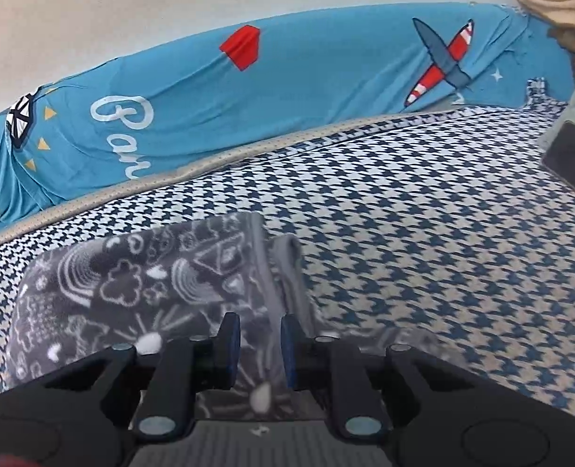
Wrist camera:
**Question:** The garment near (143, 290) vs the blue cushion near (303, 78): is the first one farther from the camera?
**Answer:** no

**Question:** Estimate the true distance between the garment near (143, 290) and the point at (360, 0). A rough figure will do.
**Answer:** approximately 21 inches

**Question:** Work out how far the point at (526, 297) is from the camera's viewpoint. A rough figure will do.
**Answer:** approximately 9 inches

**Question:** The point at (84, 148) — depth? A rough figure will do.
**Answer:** approximately 16 inches

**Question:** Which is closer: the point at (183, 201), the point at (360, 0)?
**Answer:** the point at (183, 201)

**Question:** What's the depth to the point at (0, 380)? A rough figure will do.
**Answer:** approximately 10 inches

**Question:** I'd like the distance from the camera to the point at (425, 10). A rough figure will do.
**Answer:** approximately 17 inches

